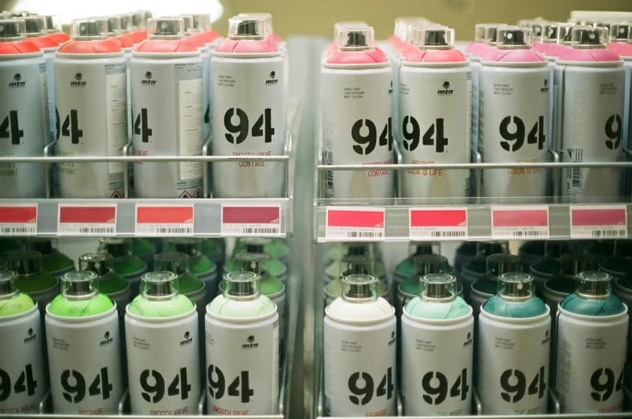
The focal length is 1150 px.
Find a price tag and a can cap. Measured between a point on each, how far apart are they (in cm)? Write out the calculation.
Price tag: at (251, 220), depth ≈ 103.2 cm
Can cap: at (589, 38), depth ≈ 106.6 cm
Gap across the image ≈ 35.6 cm
Depth gap = 106.6 - 103.2 = 3.4 cm
Straight-line distance = √(gap across the image² + depth gap²) = √(35.6² + 3.4²) = 35.8 cm
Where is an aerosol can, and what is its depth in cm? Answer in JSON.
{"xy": [168, 111], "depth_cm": 105.5}
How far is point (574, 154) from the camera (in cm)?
107.0
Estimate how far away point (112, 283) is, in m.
1.152
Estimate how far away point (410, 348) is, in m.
1.060
